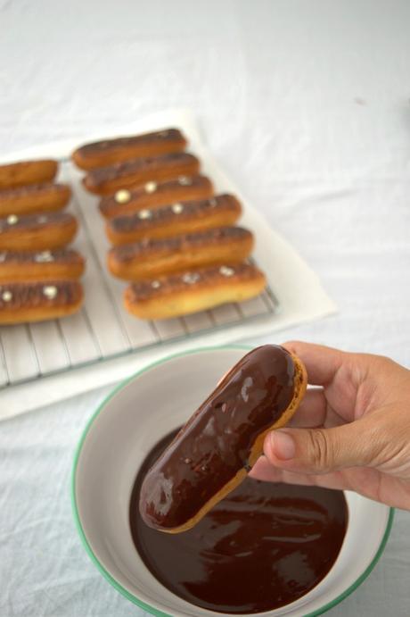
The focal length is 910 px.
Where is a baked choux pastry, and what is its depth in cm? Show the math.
Pixel: (223, 439)
Edge pixels: (150, 525), (292, 355)
Span in the image = sqrt((292 - 150)^2 + (525 - 355)^2) = 222 px
Physical span ≈ 11.5 cm
Depth = focal length * physical span / span in the image = 910 * 11.5 / 222 = 47.1 cm
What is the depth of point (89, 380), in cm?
66.4
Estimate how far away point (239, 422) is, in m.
0.467
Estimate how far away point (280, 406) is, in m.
0.475
